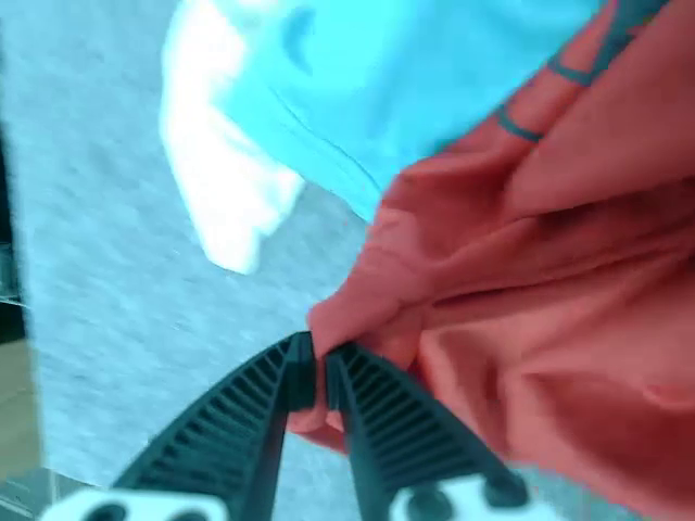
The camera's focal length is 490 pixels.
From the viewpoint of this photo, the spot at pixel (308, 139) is 8.0 in away.
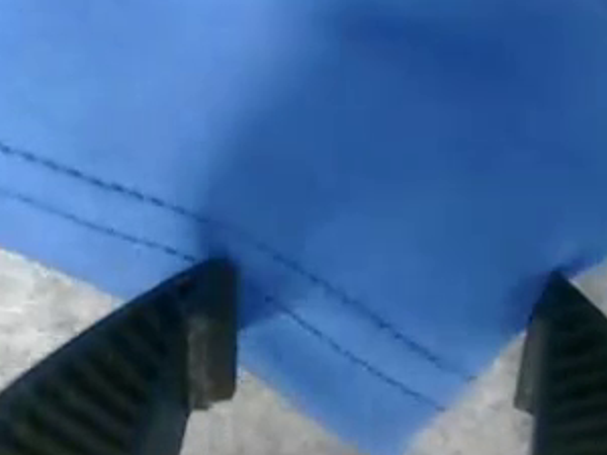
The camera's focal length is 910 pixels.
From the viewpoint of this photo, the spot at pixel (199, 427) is 5.7 in away.
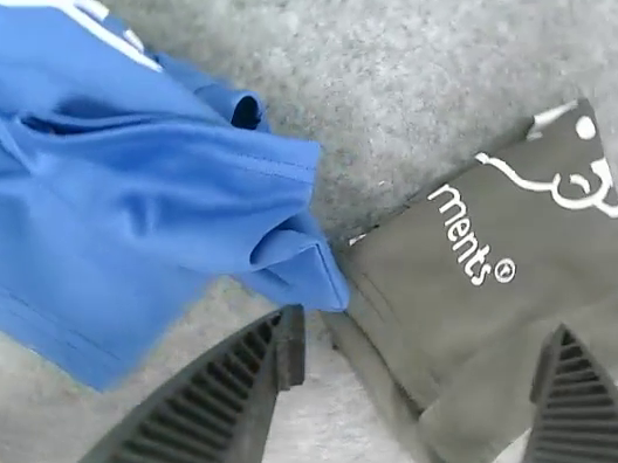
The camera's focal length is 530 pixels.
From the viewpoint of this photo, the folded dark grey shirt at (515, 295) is 11.2 in away.
